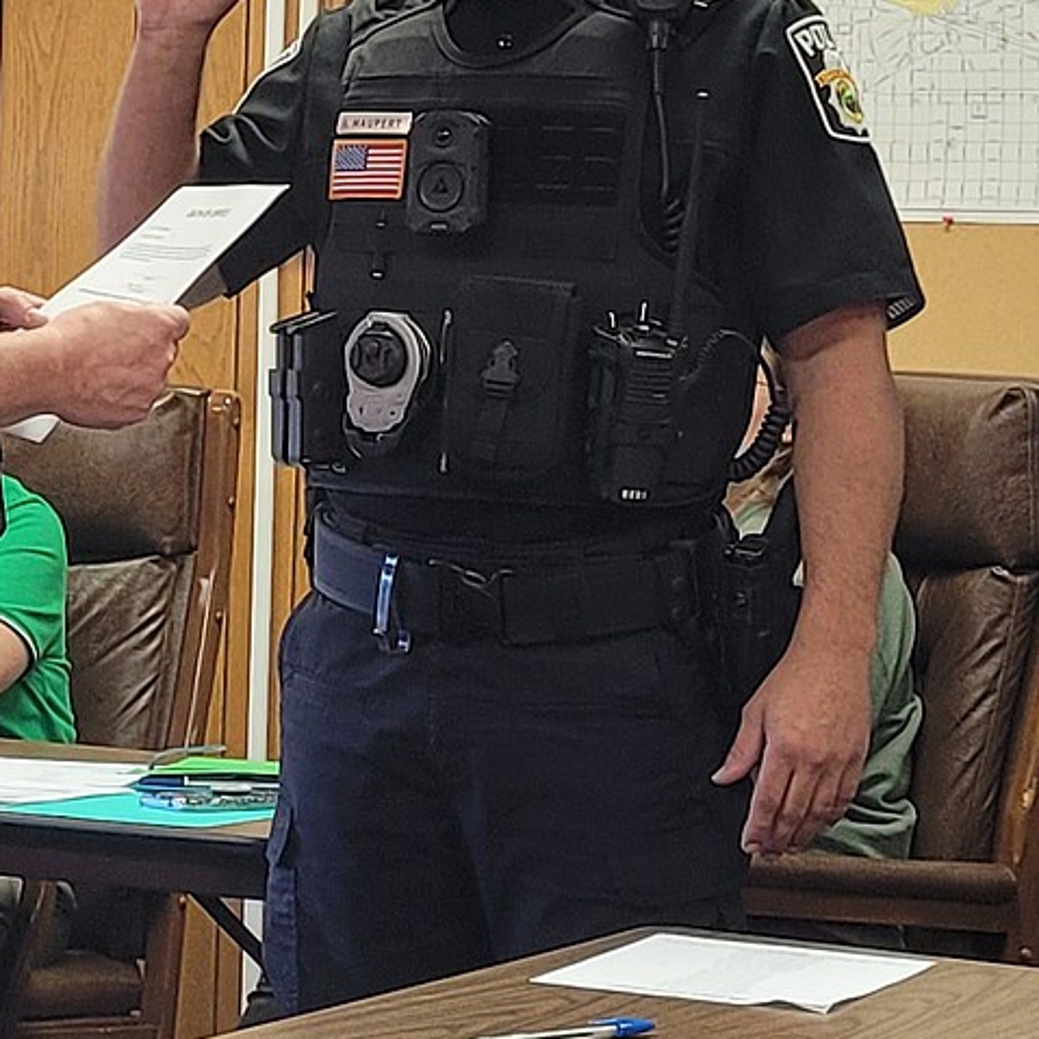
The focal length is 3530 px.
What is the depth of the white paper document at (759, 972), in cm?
231.1
